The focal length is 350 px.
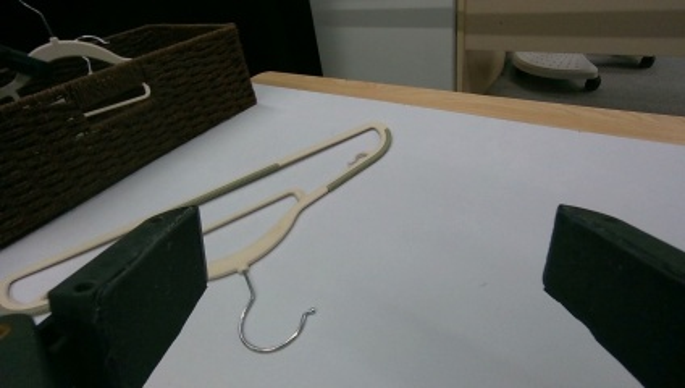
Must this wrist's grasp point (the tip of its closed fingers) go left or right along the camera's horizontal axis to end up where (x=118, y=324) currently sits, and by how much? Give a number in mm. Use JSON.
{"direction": "left", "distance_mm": 48}

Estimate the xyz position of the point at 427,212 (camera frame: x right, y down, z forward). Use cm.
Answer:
(7.2, 1.6, 29.6)

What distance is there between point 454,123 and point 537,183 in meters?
0.129

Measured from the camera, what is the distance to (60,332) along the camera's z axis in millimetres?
57

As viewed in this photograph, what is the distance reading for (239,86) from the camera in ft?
1.722

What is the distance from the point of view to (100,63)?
0.591m

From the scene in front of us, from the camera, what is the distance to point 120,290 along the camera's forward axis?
61 mm

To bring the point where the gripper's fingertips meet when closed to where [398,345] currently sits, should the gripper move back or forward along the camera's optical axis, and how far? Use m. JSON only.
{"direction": "forward", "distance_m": 0.099}

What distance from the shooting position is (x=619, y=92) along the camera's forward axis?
1.529m

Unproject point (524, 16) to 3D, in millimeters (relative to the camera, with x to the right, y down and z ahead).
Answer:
(643, -624, 1230)

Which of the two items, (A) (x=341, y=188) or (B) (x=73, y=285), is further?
(A) (x=341, y=188)

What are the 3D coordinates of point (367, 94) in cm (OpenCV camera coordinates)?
(4.0, -15.7, 55.5)

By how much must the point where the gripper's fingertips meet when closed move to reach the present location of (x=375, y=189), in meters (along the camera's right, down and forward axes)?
(0.023, -0.010, 0.220)

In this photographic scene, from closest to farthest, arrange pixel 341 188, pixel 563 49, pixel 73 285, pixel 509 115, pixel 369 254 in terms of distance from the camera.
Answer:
pixel 73 285, pixel 369 254, pixel 341 188, pixel 509 115, pixel 563 49

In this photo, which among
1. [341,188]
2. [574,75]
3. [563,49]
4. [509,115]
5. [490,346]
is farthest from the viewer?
[574,75]

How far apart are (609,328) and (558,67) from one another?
1.879 metres

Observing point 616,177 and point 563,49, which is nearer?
point 616,177

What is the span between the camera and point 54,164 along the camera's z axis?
1.228ft

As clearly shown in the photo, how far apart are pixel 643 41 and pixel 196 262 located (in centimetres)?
146.2

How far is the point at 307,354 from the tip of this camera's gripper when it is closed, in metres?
0.144

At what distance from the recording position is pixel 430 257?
258 millimetres

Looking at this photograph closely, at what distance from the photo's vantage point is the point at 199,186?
393 mm

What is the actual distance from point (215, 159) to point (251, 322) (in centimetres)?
25.2

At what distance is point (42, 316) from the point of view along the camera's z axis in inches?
10.92

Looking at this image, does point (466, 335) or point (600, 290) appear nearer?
point (600, 290)

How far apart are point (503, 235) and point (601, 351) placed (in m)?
0.094
